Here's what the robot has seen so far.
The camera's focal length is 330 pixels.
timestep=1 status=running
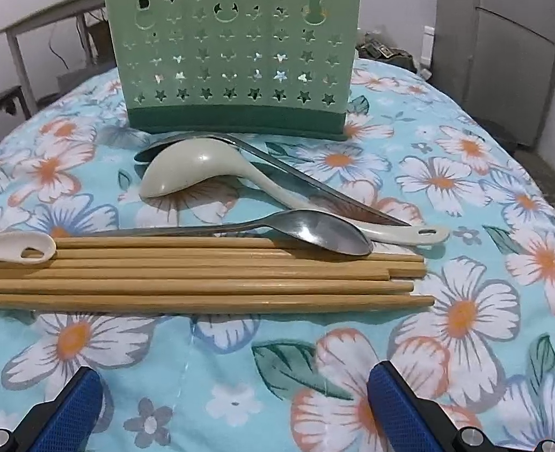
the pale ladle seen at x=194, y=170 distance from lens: 17.7 centimetres
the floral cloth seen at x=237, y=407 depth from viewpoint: 9.6 centimetres
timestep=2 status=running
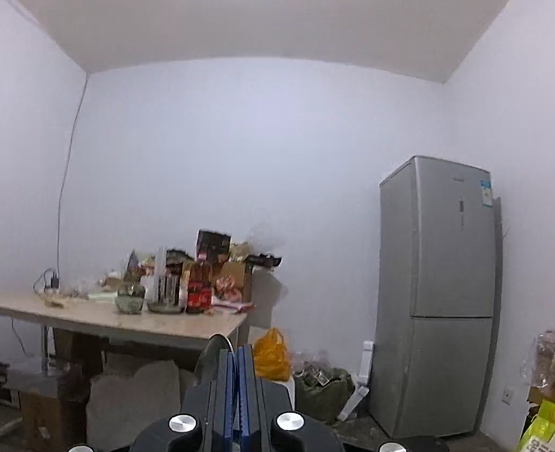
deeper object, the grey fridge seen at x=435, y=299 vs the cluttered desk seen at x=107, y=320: The grey fridge
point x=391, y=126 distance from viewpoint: 253.8 centimetres
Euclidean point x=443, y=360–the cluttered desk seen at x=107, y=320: 173.6 centimetres
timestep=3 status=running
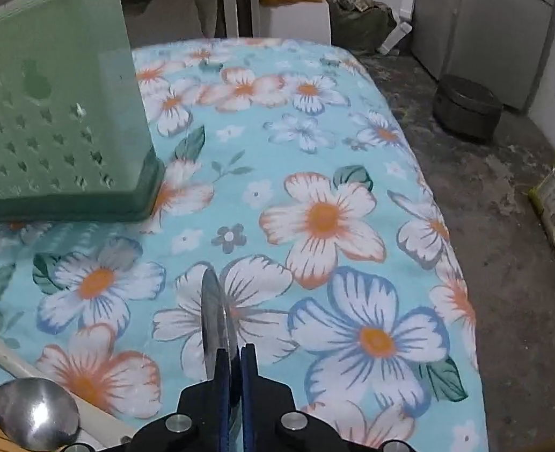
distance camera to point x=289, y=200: 18.7 centimetres
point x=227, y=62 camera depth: 29.6 centimetres
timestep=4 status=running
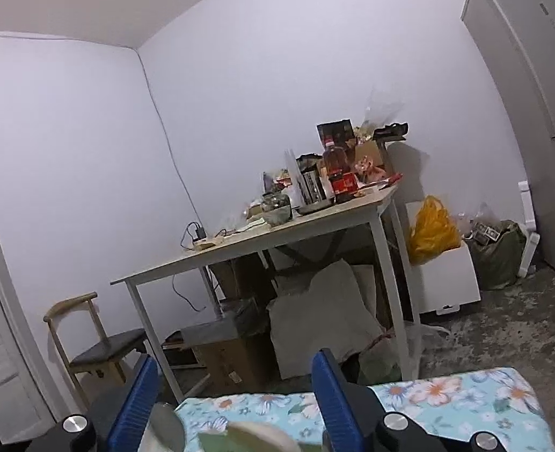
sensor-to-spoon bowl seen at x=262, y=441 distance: 15.1 centimetres
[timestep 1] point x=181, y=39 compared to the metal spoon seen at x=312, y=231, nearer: The metal spoon seen at x=312, y=231
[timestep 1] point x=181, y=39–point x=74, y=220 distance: 15.3 centimetres
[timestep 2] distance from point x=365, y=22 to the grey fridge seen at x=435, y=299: 200.7 centimetres
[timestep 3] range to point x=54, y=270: 15.7 centimetres
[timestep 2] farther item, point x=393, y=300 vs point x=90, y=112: Point x=90, y=112
